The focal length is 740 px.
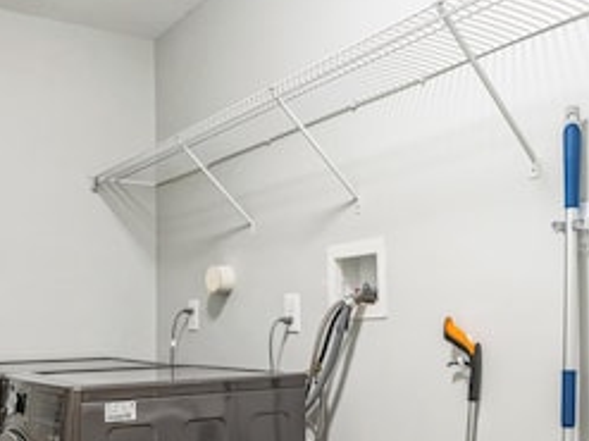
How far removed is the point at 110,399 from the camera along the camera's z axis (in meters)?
1.74

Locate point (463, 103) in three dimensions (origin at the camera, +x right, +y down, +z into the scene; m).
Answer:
(0.43, -0.29, 1.99)

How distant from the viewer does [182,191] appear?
3317mm

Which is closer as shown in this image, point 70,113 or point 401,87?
point 401,87

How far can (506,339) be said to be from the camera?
5.94 ft

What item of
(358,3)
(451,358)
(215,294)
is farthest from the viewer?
(215,294)

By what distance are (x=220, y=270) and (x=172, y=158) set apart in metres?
0.68

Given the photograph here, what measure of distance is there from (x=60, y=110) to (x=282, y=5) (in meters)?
1.20

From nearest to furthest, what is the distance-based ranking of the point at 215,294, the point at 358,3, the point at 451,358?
1. the point at 451,358
2. the point at 358,3
3. the point at 215,294

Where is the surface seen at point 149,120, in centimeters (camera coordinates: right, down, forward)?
(-70, -46, 357)

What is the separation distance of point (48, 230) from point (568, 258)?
7.54 feet

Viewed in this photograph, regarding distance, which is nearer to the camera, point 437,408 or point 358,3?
point 437,408

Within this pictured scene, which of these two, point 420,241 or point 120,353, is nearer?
point 420,241

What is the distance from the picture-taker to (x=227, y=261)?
2.94 m

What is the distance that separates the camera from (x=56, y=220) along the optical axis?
3.24 m

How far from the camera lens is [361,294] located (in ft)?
7.26

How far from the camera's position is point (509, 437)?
1.77m

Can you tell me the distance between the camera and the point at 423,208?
208 centimetres

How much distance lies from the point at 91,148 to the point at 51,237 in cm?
45

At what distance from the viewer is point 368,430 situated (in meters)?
2.18

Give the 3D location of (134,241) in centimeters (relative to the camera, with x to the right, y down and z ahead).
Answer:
(-76, 11, 344)

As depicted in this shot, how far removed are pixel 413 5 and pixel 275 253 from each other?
0.94 m

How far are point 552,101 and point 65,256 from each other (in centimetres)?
221
